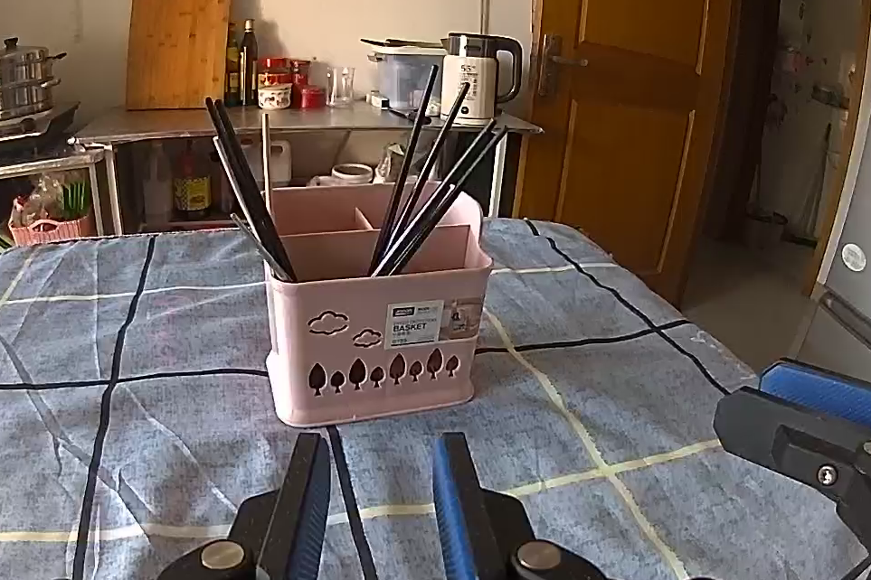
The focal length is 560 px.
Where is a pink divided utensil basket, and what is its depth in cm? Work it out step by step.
Location: (359, 348)
Endpoints: (269, 306), (482, 303)
Span in pixels = √((482 − 269)² + (306 − 303)²) = 213 px
Actual span ≈ 14.2 cm
Depth = focal length × actual span ÷ span in pixels = 560 × 14.2 ÷ 213 = 37.3 cm
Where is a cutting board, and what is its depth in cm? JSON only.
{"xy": [178, 9], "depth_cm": 139.7}
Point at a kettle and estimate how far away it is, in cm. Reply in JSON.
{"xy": [470, 58], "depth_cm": 129.0}
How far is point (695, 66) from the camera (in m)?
1.530
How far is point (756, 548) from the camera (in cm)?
27.0
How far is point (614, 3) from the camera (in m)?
1.373
